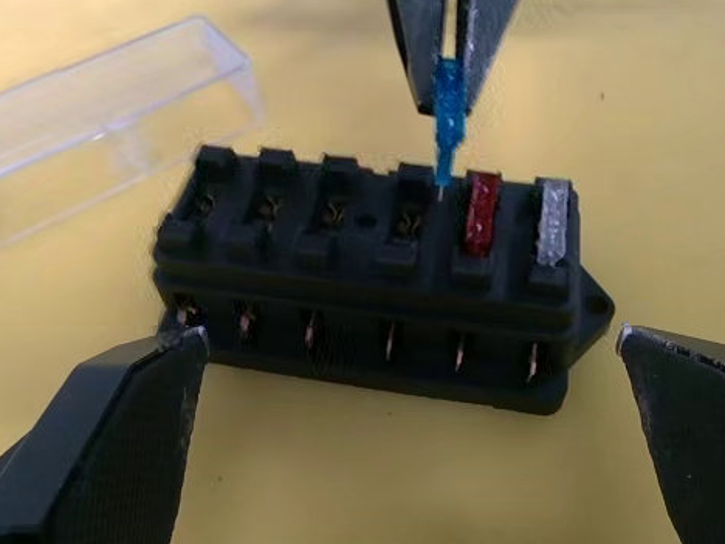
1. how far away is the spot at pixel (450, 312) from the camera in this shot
12.5 centimetres
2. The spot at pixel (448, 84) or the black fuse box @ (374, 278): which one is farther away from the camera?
the black fuse box @ (374, 278)
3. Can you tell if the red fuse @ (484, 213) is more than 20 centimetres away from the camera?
no
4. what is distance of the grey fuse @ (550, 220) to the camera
12.4 centimetres
